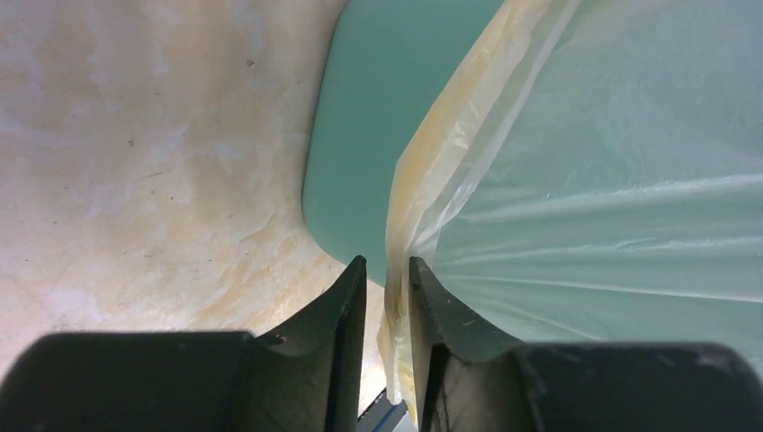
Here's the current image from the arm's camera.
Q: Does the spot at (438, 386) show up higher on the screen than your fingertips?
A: no
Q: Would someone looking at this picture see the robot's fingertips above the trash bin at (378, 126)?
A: no
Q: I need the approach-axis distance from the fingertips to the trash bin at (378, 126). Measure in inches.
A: 3.4 in
